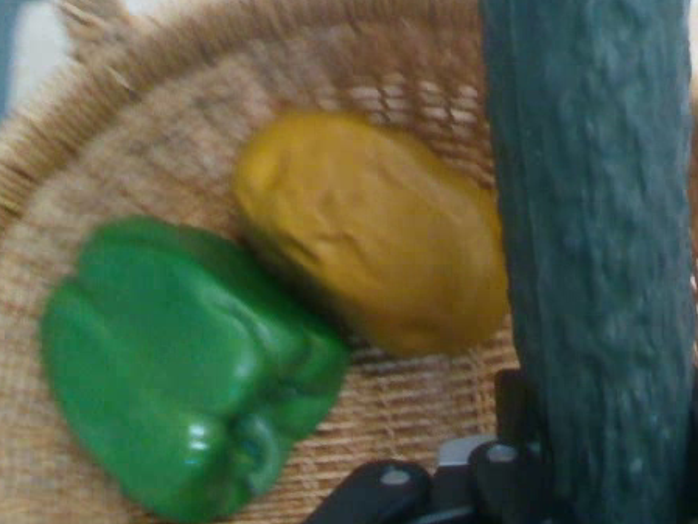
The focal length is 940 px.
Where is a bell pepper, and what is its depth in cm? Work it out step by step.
Pixel: (177, 358)
Endpoints: (64, 280), (289, 452)
Size in pixels = sqrt((289 - 64)^2 + (452 - 280)^2) = 283 px
True size ≈ 8.1 cm
Depth = focal length * true size / size in pixels = 940 * 8.1 / 283 = 26.9 cm
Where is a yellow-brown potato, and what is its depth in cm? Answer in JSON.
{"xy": [364, 232], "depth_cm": 25.6}
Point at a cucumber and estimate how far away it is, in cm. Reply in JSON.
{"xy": [593, 201], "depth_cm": 13.7}
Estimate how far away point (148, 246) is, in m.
0.259
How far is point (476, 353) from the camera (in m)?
0.300
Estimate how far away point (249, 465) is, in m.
0.267
